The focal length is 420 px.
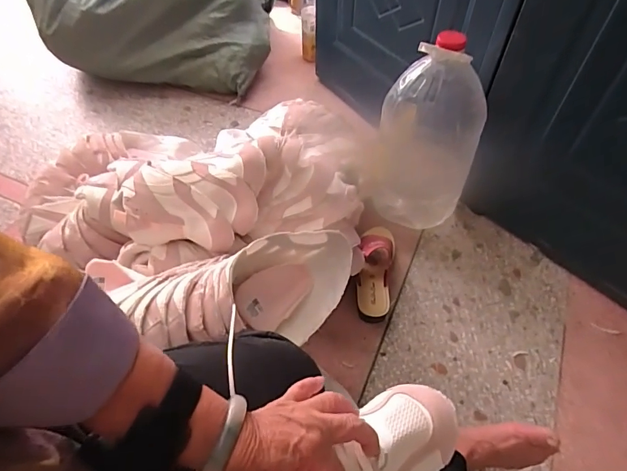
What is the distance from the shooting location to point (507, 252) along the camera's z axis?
93.6cm

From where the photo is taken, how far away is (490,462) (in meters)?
0.632

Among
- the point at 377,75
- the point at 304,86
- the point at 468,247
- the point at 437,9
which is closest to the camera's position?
the point at 437,9

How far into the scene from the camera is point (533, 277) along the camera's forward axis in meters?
0.897

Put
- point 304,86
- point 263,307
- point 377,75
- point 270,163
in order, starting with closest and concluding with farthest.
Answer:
point 263,307, point 270,163, point 377,75, point 304,86

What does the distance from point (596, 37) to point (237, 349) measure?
69.4cm

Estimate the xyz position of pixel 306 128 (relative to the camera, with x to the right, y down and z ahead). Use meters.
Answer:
(-0.016, -0.263, 1.030)

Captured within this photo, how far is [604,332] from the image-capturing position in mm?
816

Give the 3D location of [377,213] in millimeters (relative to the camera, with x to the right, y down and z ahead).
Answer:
(148, -52, 962)

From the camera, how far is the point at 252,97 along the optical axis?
1.411 m

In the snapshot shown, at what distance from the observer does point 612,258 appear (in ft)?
2.841

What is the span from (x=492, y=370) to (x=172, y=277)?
0.595 meters

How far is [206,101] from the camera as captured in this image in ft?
4.275

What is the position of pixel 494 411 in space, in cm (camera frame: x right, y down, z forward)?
(31.7, 30.9, 73.2)

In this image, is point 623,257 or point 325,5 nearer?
point 623,257

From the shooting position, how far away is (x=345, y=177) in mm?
898

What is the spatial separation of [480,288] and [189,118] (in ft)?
3.009

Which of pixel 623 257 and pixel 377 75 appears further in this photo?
pixel 377 75

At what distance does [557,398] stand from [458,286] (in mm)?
263

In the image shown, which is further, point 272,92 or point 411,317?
point 272,92

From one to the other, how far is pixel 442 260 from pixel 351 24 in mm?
631

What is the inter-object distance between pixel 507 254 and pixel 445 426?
2.100ft

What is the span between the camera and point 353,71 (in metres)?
1.213
